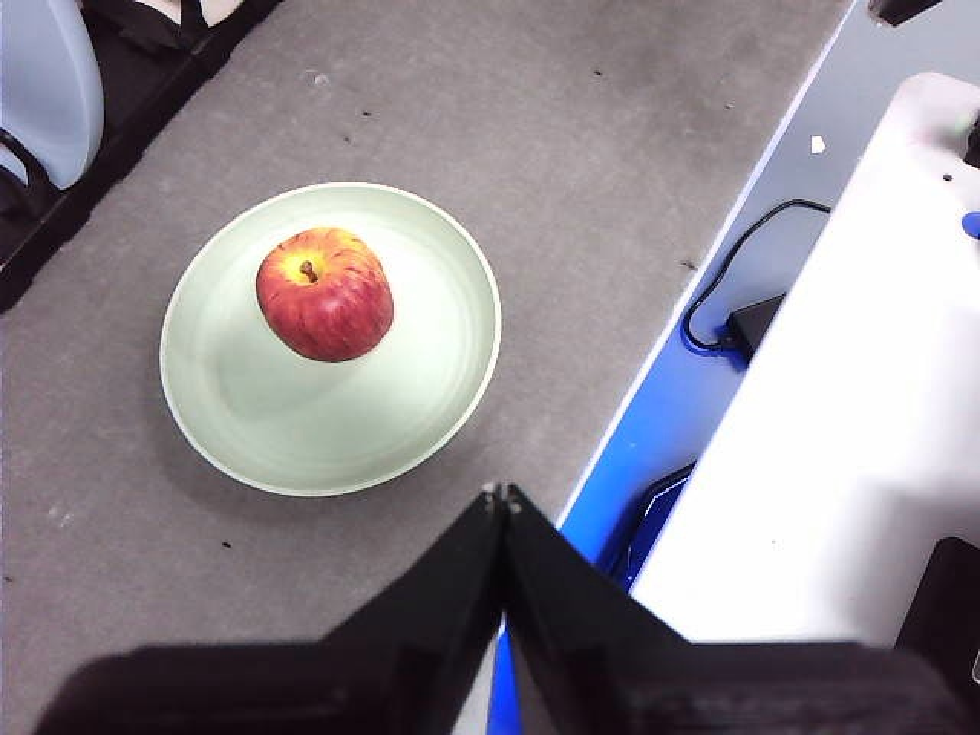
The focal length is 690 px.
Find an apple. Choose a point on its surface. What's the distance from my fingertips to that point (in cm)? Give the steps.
Where the fingertips would meet: pixel (500, 509), depth: about 13.3 cm
Apple: pixel (325, 291), depth: about 37.3 cm
Ahead = object depth - fingertip depth = 37.3 - 13.3 = 24.0 cm
Right of the fingertips: about -9.4 cm
Down from the fingertips: about -6.8 cm
Total distance = sqrt(ahead^2 + right^2 + down^2) = sqrt(24.0^2 + (-9.4)^2 + (-6.8)^2) = 26.7 cm
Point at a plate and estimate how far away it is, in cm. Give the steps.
Pixel: (412, 400)
Edges: (160, 339), (499, 339)
Apparent size = 499 - 160 = 339 px
Real size: about 20.1 cm
Distance = focal length * real size / apparent size = 690 * 20.1 / 339 = 40.9 cm
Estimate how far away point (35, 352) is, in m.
0.444
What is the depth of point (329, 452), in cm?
40.5
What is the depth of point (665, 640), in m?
0.078
